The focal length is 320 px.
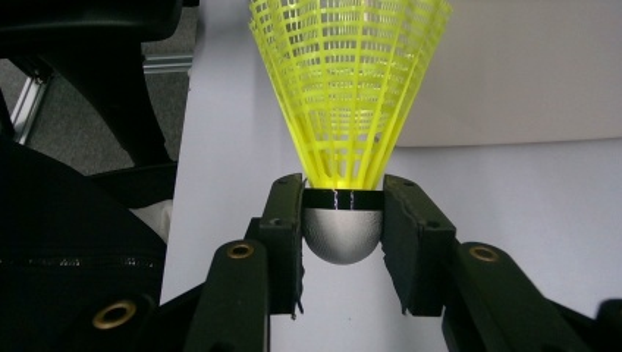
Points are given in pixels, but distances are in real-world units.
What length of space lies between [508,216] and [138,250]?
31.3cm

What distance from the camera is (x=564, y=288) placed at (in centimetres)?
21.6

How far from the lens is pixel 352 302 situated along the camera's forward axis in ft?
0.714

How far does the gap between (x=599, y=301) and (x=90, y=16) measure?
44.2 cm

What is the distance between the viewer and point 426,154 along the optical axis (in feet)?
0.870

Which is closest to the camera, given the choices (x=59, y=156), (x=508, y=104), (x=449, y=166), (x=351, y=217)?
(x=351, y=217)

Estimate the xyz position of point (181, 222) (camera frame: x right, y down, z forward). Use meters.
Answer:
(-0.101, 0.036, 0.248)

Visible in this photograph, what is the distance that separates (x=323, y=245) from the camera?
3.39 inches

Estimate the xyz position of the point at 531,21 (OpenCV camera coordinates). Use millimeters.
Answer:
(101, -71, 144)

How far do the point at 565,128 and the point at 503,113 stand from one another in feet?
0.207

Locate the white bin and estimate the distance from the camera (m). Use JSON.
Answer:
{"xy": [515, 66], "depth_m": 0.173}

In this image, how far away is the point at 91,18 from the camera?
0.878 feet

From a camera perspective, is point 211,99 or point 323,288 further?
point 211,99

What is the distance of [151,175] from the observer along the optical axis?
18.06 inches

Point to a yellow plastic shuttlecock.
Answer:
(348,81)

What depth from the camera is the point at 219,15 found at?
1.137 feet

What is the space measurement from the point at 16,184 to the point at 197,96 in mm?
184

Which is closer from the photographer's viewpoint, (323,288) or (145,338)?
(145,338)

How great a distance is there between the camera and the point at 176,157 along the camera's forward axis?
105.2cm
